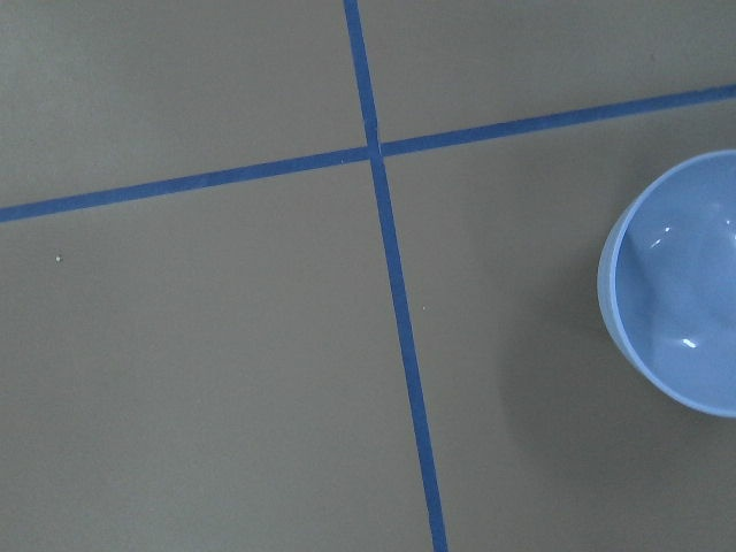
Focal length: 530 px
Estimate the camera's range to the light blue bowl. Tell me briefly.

The estimated depth of the light blue bowl from the camera is 372 millimetres.

